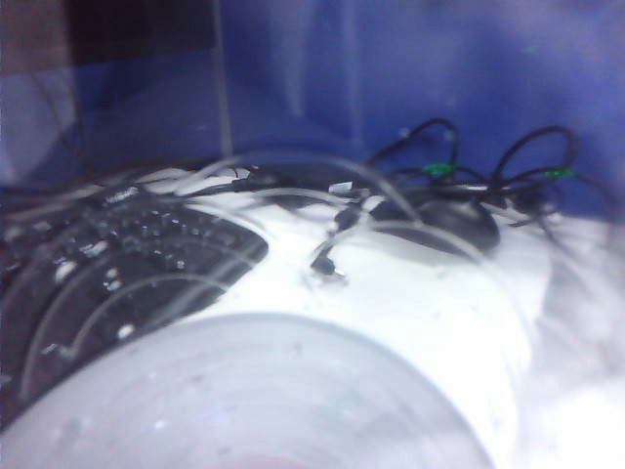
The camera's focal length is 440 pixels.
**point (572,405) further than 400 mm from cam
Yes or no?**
No

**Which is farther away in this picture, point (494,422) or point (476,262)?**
point (476,262)

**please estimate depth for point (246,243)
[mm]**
322

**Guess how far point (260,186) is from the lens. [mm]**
424

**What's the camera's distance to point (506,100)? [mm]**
460

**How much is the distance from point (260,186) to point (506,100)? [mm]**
269

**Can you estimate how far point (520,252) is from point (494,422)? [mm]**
171

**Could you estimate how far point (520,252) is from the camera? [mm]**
342

